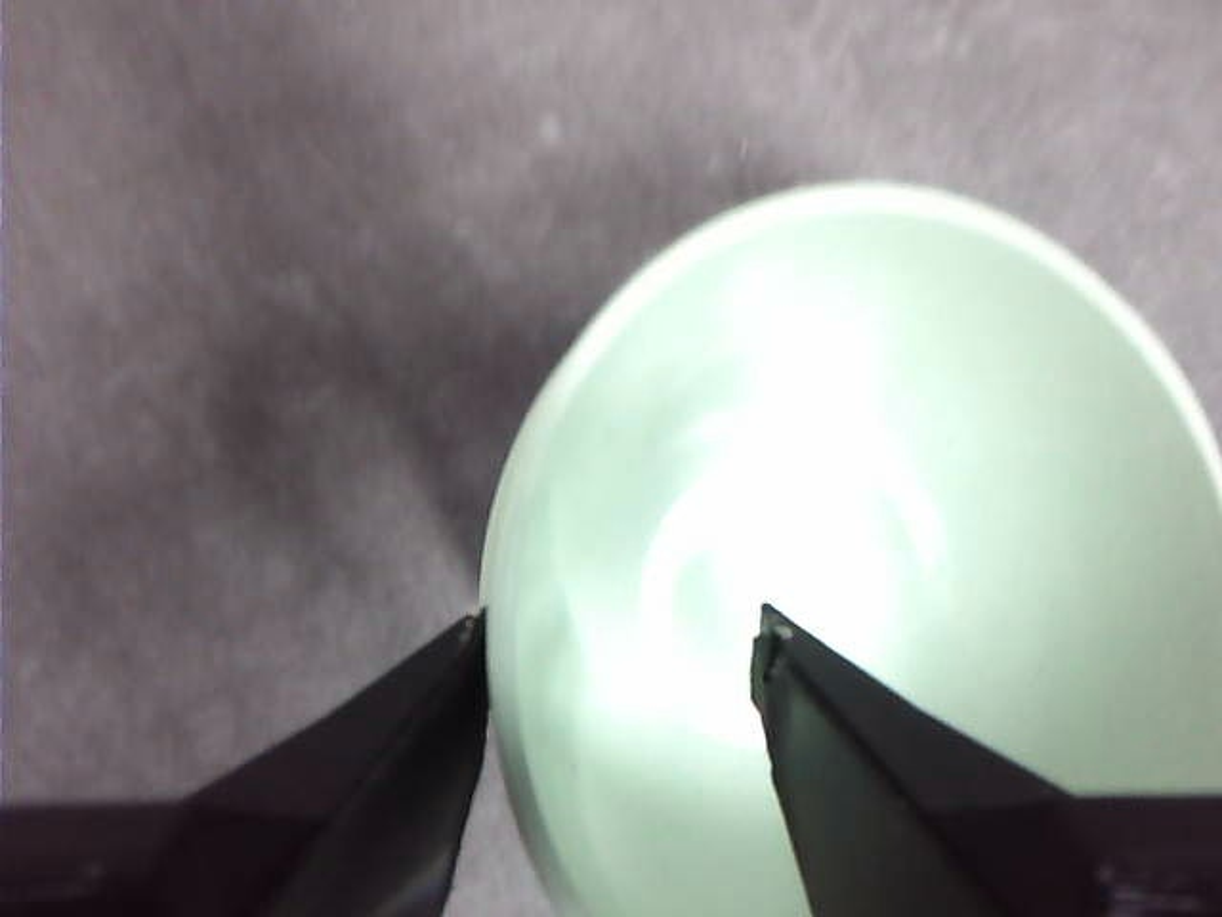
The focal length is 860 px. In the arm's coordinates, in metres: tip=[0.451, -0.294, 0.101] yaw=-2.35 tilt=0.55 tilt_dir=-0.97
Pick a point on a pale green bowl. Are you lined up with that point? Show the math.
Pale green bowl: pixel (867, 411)
Where the gripper would land: (599, 630)
Error right in the image ≈ 0.060 m
Error up in the image ≈ 0.048 m
Image right, in the arm's axes = (cos(yaw), sin(yaw)) = (cos(-2.35), sin(-2.35)) = (-0.703, -0.711)
Image up, in the arm's axes = (-sin(yaw), cos(yaw)) = (0.711, -0.703)
Move = error right · image right + error up · image up = 0.060 · (-0.703, -0.711) + 0.048 · (0.711, -0.703) = (-0.008, -0.076) m
New position = tip + move = (0.451, -0.294) + (-0.008, -0.076) = (0.443, -0.370) m
Distance to move = √((-0.008)² + (-0.076)²) = 0.076 m
Lined up (within 0.02 m)? 0.076 ≥ 0.02, so no
